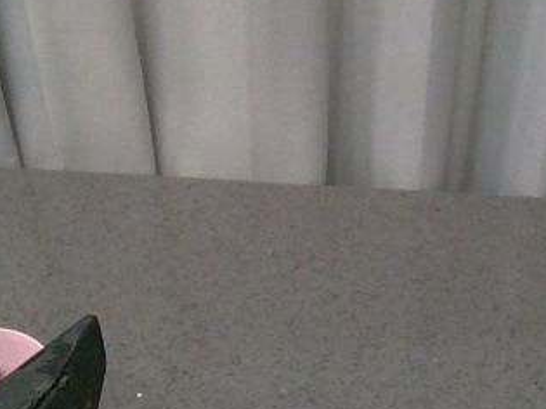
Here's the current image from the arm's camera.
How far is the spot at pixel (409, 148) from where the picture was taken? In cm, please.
Approx. 67.2 centimeters.
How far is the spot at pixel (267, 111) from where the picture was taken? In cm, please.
Approx. 65.9 centimeters.
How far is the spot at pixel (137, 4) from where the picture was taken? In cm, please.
Approx. 63.5 centimeters.
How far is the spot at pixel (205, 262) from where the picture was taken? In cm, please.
Approx. 59.1 centimeters.
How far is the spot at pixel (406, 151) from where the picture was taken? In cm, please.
Approx. 67.5 centimeters.
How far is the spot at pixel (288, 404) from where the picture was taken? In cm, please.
Approx. 46.0 centimeters.
